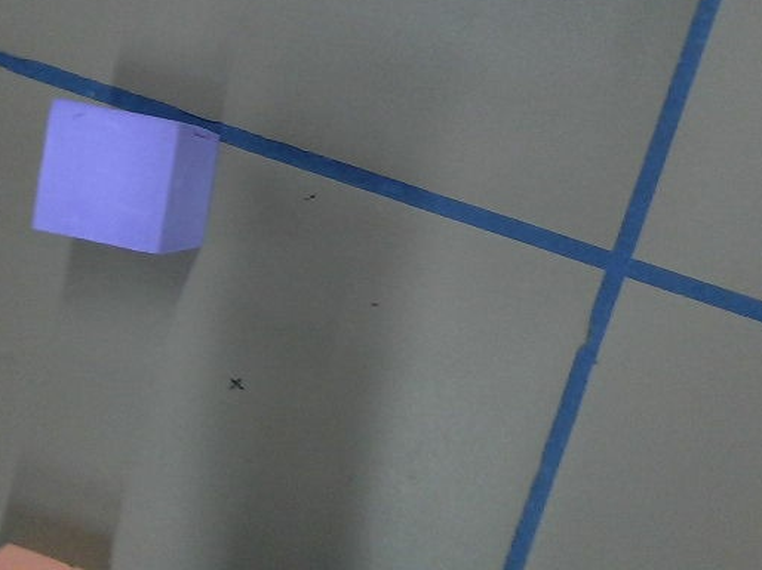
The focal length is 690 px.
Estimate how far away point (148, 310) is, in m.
0.363
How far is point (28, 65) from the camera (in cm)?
36.5
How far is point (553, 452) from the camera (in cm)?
35.0
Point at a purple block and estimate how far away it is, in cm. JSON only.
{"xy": [126, 178], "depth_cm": 30.2}
